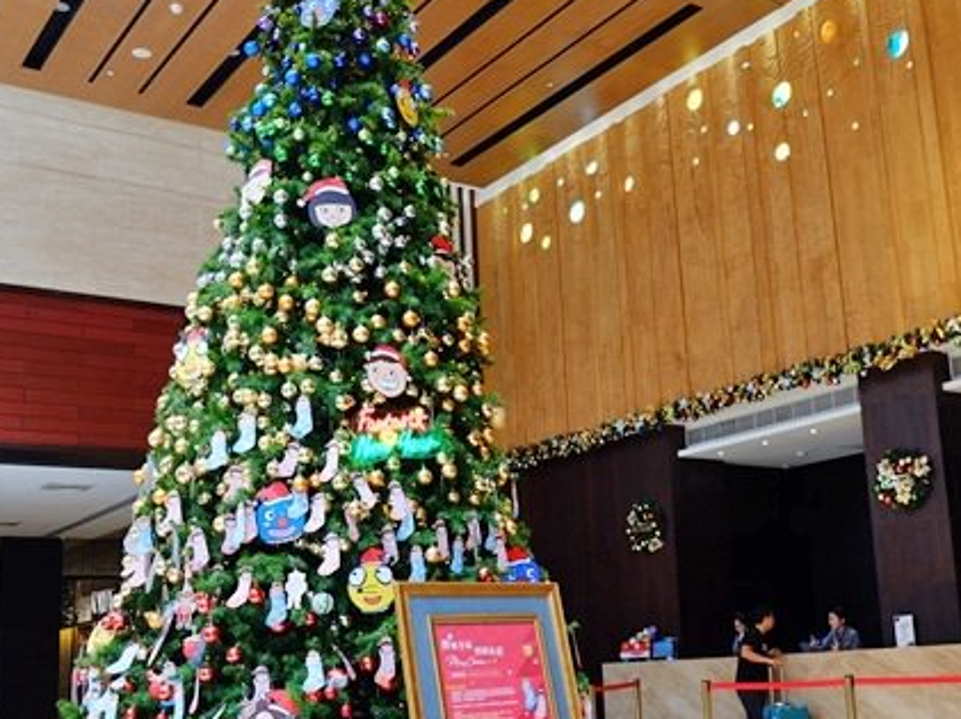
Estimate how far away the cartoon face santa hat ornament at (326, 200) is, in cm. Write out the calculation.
Edge pixels: (330, 177), (330, 228)
True size ≈ 21.0 cm
Size in pixels = 228 - 177 = 51 px
Focal length ≈ 1140 px
Distance from the camera = focal length * true size / size in pixels = 1140 * 21.0 / 51 = 469.4 cm
